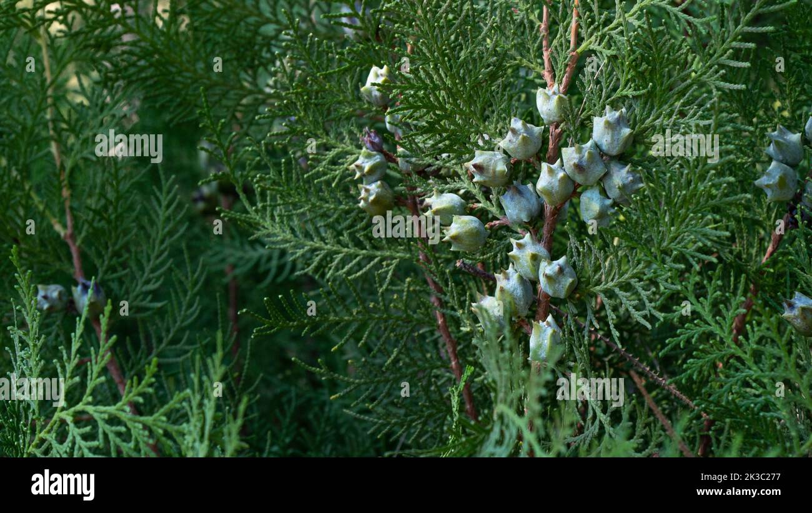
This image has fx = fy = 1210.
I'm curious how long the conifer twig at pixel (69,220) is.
8.0 inches.
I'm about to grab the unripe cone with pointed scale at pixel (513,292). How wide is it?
0.5 inches.
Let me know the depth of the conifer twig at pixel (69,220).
21.8 inches.
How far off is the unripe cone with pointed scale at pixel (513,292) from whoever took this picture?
16.4 inches.
